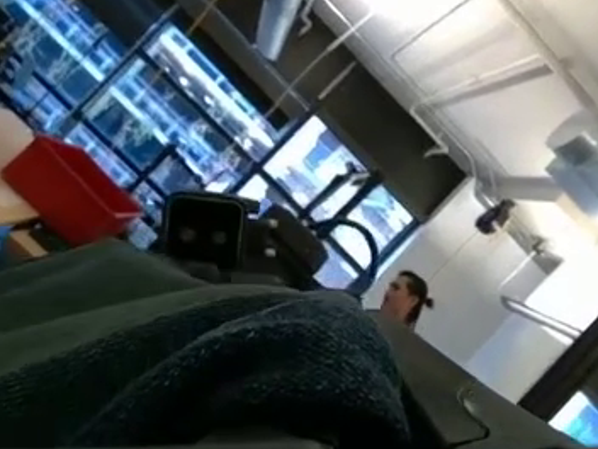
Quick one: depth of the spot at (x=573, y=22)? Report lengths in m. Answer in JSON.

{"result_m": 2.356}

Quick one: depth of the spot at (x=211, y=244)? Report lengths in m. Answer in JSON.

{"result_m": 0.322}

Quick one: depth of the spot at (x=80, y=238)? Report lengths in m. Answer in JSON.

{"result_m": 1.954}

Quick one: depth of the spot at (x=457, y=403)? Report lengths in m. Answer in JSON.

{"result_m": 0.066}

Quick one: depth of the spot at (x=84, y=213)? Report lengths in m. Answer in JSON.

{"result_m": 1.955}

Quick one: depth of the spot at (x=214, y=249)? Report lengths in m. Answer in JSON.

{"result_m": 0.323}

